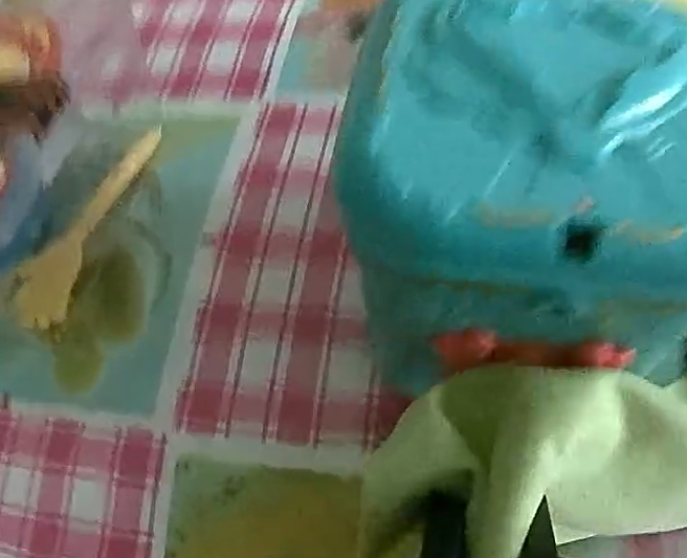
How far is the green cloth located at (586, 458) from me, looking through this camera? 4.4in.
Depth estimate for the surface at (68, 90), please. 6.4in.
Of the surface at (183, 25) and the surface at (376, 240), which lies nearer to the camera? The surface at (376, 240).
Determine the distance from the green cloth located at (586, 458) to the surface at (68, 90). 6.2in.
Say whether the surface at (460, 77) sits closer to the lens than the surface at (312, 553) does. Yes.
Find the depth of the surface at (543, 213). 3.7in.
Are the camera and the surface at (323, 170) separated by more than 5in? Yes.
